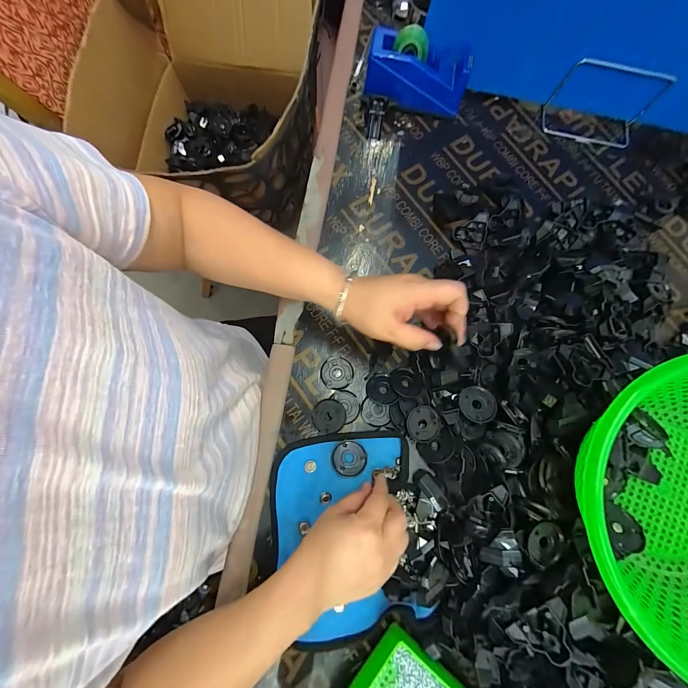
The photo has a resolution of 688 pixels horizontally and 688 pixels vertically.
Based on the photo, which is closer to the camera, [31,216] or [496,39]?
[31,216]

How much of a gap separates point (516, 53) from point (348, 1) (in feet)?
0.937

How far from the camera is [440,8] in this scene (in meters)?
0.386

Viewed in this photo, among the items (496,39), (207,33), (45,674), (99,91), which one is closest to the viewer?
(45,674)

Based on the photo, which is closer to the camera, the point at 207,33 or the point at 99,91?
the point at 99,91

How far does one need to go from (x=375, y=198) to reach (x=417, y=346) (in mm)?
269

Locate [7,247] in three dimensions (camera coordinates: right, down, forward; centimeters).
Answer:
(-17.5, -5.0, 15.7)

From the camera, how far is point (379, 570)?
0.274 m

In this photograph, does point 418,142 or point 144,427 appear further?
point 418,142

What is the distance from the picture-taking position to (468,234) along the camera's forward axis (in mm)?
424

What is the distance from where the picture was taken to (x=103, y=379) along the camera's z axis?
0.193 meters

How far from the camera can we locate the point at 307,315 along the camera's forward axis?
40.7 cm

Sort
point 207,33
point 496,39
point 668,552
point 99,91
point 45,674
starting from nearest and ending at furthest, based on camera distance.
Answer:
point 45,674, point 668,552, point 496,39, point 99,91, point 207,33

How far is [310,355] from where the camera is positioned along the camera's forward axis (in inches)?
15.63

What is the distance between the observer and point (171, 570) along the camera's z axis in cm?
22.5

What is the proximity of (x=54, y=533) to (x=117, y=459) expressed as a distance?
0.043 meters

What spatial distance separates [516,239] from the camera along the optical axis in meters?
0.395

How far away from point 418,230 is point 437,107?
0.196m

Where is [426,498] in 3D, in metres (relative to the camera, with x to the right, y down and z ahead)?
(0.092, 0.173, 0.335)

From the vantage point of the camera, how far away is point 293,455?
0.365 meters

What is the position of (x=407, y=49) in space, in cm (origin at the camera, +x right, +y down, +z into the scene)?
(8.7, -40.1, 41.0)

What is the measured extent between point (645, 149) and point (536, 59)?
22.1 centimetres

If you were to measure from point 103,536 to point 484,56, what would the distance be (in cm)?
71.3
